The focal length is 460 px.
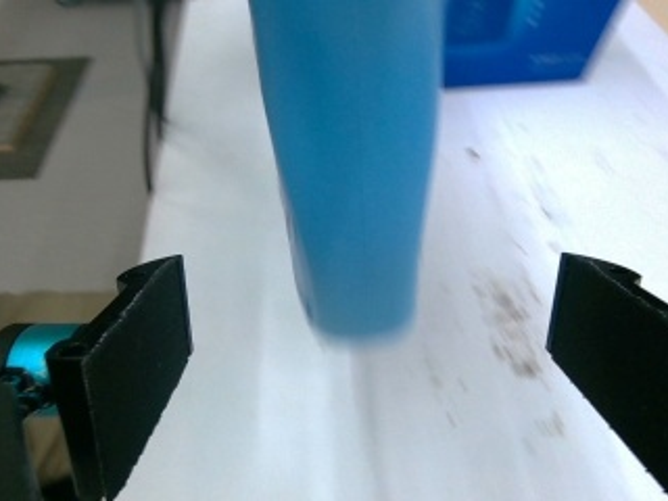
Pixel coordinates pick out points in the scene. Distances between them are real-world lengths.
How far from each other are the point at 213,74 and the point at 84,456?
1.428 feet

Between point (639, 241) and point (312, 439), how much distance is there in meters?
0.259

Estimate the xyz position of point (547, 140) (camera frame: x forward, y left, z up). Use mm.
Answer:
(378, -176, 90)

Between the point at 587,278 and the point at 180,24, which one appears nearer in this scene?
the point at 587,278

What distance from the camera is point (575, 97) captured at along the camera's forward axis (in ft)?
1.351

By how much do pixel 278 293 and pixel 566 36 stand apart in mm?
329

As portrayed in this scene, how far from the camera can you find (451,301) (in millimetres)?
292

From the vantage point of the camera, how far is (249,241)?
32.2cm

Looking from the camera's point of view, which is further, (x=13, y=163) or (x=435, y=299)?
(x=13, y=163)

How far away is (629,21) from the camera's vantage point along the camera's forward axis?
1.599 ft

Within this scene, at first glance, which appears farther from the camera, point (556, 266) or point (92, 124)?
point (92, 124)

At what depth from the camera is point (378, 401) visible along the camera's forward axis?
0.255m

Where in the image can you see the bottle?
(349,157)

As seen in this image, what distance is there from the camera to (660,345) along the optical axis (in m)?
0.072

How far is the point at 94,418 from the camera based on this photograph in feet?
0.203

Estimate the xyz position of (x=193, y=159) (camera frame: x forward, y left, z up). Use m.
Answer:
(0.370, 0.116, 0.075)

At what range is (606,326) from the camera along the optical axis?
0.084 meters

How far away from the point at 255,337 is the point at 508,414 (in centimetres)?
15.1
